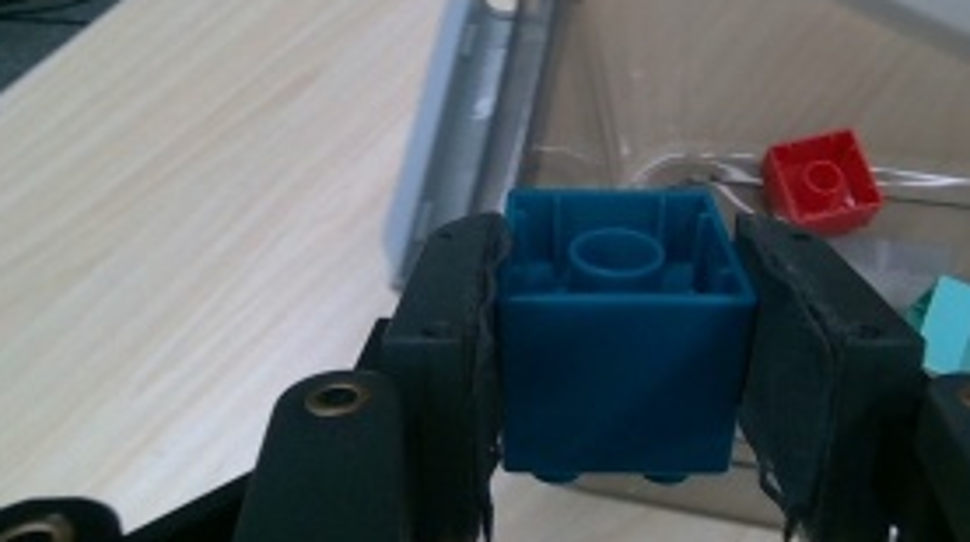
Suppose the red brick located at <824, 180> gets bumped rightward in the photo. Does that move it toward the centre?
no
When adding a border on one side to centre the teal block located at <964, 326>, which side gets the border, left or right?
right
